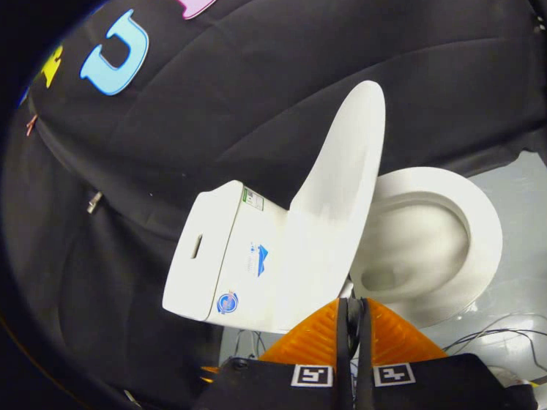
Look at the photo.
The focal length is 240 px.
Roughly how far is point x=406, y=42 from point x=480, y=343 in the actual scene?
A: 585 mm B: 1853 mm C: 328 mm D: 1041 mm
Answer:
D
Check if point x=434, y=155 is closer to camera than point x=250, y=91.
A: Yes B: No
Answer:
B
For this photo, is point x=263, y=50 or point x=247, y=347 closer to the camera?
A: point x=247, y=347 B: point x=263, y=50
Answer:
B
